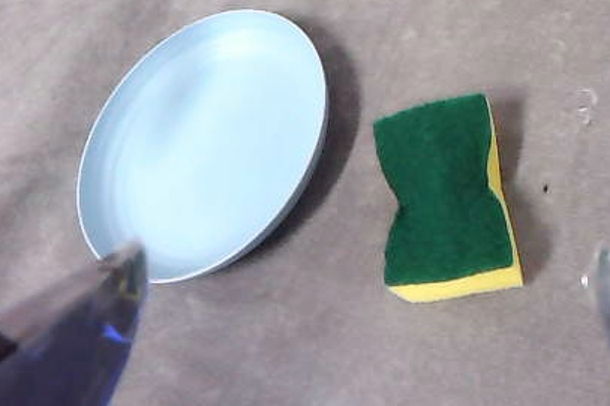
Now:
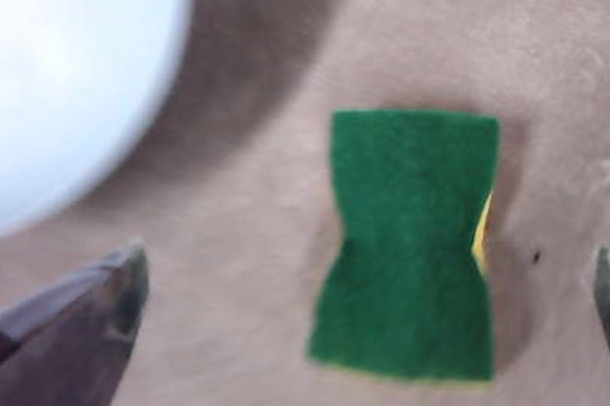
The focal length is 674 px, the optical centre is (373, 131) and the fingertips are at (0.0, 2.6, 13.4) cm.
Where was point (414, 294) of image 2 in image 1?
[447, 219]
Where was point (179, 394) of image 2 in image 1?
[315, 351]
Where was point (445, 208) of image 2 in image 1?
[459, 159]
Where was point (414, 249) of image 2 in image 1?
[442, 190]
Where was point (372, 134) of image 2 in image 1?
[399, 127]
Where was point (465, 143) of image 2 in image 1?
[463, 113]
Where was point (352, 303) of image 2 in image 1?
[408, 238]
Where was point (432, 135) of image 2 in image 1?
[439, 115]
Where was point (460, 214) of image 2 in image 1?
[471, 161]
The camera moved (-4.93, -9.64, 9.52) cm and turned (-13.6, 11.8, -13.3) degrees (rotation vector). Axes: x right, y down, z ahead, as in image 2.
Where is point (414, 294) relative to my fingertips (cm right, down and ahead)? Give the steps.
In image 1: (447, 219)
Lens distortion: small
Without the rotation = (447, 219) rotated by (13.6, -11.8, 13.3) degrees = (305, 58)
Disparity in y = 58 - 294 = -236 px
Pixels from centre = 58 - 131 = -73 px
Depth = (focal length * move down - pixels from centre * move ahead) / disparity = (674 * (-9.64) - (-73) * 9.52) / (-236) = (-6497.36 - (-694.96)) / (-236) = -5802.4 / (-236) = 24.6 cm
Right of the camera = (x - centre x) * depth / focal length = (414 - 373) * 24.6 / 674 = 1.5 cm
Down from the camera = (y - centre y) * depth / focal length = (294 - 131) * 24.6 / 674 = 5.9 cm
Offset = (right, down, depth) - fingertips = (1.5, 5.9, 24.6) - (0.0, 2.6, 13.4) = (1.5, 3.3, 11.2) cm
Between the fingers? no
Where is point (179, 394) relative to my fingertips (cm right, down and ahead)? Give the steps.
In image 1: (315, 351)
Lens distortion: small
Without the rotation = (315, 351) rotated by (13.6, -11.8, 13.3) degrees = (146, 155)
Disparity in y = 155 - 394 = -239 px
Pixels from centre = 155 - 131 = 24 px
Depth = (focal length * move down - pixels from centre * move ahead) / disparity = (674 * (-9.64) - 24 * 9.52) / (-239) = (-6497.36 - 228.48) / (-239) = -6725.84 / (-239) = 28.1 cm
Right of the camera = (x - centre x) * depth / focal length = (179 - 373) * 28.1 / 674 = -8.1 cm
Down from the camera = (y - centre y) * depth / focal length = (394 - 131) * 28.1 / 674 = 11.0 cm
Offset = (right, down, depth) - fingertips = (-8.1, 11.0, 28.1) - (0.0, 2.6, 13.4) = (-8.1, 8.4, 14.7) cm
Between the fingers? no
